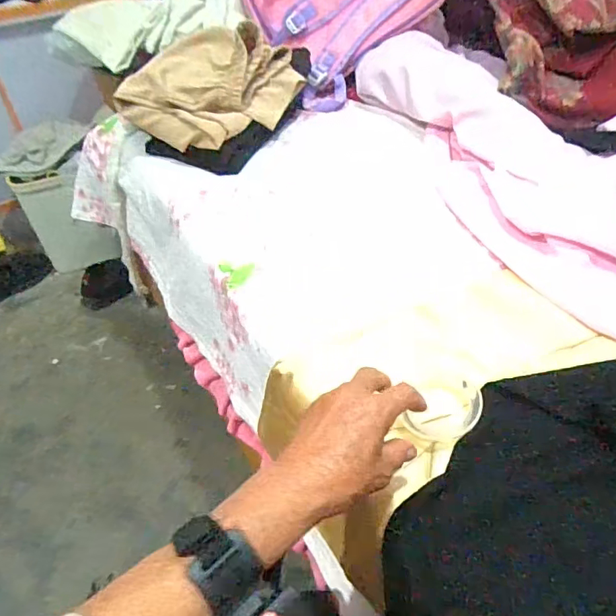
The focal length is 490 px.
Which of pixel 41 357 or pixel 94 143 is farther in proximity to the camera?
pixel 41 357

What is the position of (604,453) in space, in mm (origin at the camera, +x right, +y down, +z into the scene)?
(252, 124, 419)

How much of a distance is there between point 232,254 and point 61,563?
0.600 m

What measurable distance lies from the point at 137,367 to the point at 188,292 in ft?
1.576

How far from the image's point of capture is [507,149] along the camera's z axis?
29.34 inches

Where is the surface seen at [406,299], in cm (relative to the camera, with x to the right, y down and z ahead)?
(12.1, -1.1, 60.6)

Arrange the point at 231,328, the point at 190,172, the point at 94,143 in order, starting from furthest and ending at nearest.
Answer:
the point at 94,143
the point at 190,172
the point at 231,328

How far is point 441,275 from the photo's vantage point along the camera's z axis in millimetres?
618

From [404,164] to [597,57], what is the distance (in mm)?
362

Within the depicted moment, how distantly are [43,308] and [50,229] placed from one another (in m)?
0.218

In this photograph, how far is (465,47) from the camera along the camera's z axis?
97.3 centimetres

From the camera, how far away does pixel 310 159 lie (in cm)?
85.2

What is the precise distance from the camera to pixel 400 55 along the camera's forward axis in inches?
35.46

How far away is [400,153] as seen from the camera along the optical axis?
0.834 m

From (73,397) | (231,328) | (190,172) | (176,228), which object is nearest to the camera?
(231,328)

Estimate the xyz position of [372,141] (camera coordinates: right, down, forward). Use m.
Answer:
(0.115, -0.295, 0.877)

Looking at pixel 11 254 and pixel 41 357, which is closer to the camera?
pixel 41 357

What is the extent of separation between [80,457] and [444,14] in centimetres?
113.5

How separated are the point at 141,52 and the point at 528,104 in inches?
29.79

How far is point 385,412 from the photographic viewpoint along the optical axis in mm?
368

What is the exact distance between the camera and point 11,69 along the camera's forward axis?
1312 mm

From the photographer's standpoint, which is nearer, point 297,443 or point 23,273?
point 297,443

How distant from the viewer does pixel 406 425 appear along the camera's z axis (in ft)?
1.528
